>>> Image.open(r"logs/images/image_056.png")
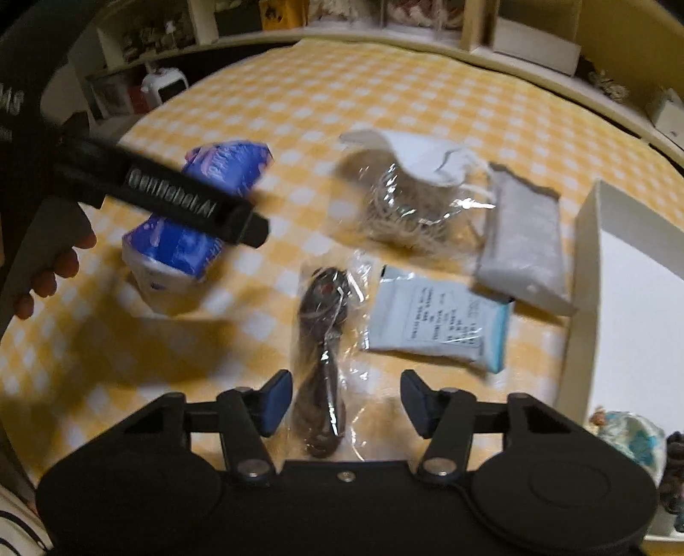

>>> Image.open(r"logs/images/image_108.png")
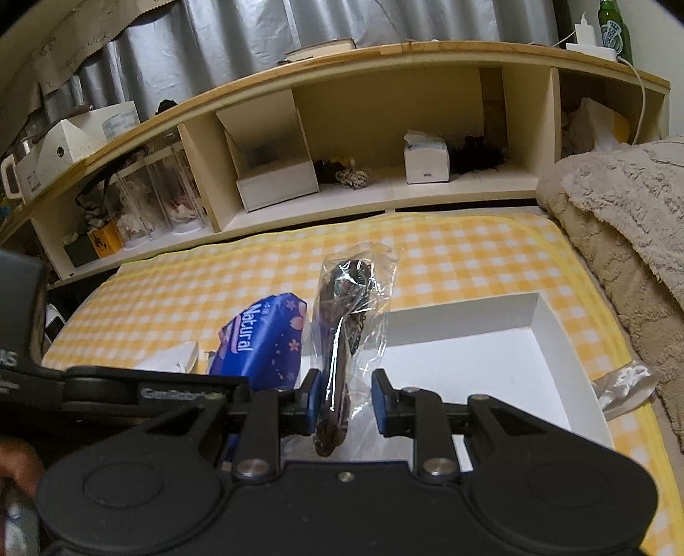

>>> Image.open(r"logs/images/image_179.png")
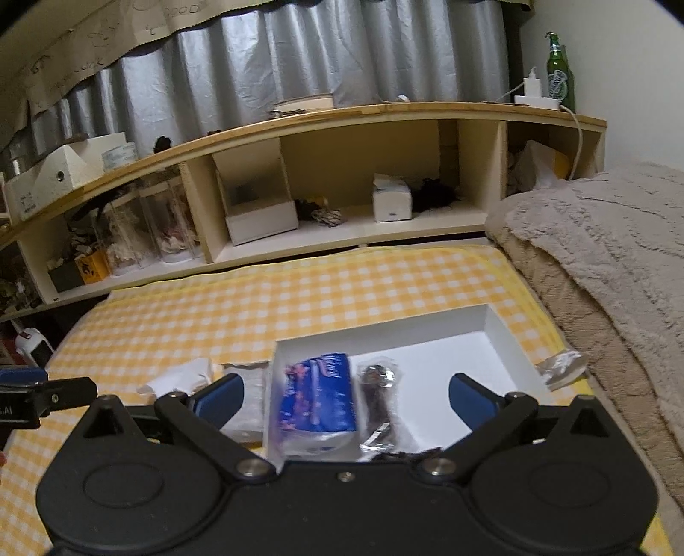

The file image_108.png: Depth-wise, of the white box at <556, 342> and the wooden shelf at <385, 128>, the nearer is the white box.
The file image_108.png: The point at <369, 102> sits 65.8 cm from the camera.
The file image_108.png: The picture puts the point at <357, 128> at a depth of 70.0 cm.
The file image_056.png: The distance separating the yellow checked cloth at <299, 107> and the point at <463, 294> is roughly 29.8 cm.
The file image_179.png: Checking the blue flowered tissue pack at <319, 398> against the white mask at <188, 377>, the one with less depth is the blue flowered tissue pack.
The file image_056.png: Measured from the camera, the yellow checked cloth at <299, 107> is 33.9 cm away.
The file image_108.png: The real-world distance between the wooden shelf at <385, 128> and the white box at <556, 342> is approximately 63.7 cm.
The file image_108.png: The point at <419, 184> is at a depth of 61.3 cm.
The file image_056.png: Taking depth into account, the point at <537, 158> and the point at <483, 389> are 26.9 cm apart.
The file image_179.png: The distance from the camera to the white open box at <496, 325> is 42.2 cm.
